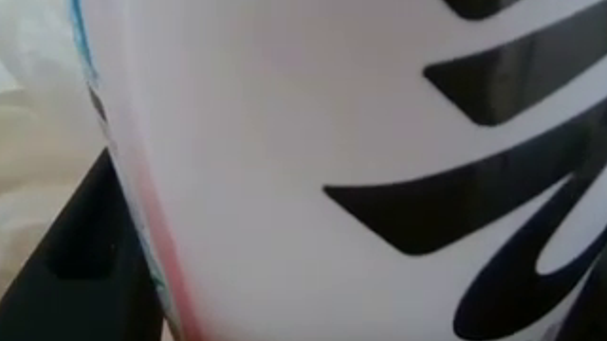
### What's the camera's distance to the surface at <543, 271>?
about 2.8 inches

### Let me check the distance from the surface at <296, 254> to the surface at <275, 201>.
about 0.3 inches

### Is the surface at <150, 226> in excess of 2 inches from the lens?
yes

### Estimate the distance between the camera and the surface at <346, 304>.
about 2.7 inches

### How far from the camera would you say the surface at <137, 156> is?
about 2.5 inches

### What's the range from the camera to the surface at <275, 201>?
about 2.4 inches

